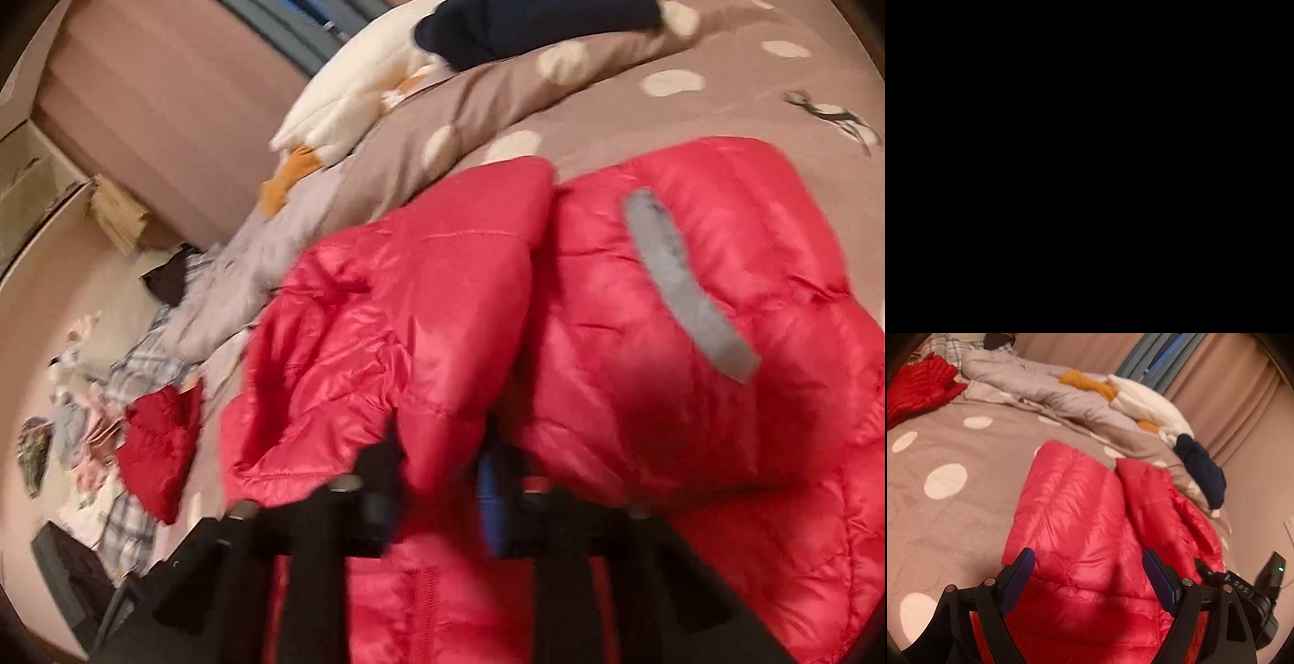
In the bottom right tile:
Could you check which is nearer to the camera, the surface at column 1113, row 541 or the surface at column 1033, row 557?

The surface at column 1033, row 557.

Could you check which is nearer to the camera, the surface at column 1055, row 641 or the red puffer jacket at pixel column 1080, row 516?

The surface at column 1055, row 641.

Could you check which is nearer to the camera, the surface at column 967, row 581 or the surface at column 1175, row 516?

The surface at column 967, row 581.

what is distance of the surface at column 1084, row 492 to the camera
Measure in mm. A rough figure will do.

156 millimeters.

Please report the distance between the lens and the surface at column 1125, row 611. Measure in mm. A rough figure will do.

127 millimeters.

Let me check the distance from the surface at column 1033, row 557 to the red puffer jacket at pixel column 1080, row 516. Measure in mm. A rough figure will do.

58 millimeters.

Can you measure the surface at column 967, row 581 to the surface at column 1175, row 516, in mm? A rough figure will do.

221 millimeters.

